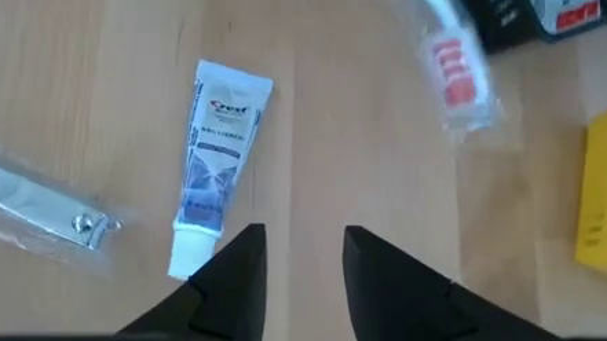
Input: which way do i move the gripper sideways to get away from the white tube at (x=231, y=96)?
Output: Right.
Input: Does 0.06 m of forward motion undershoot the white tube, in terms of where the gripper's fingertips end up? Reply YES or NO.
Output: YES.
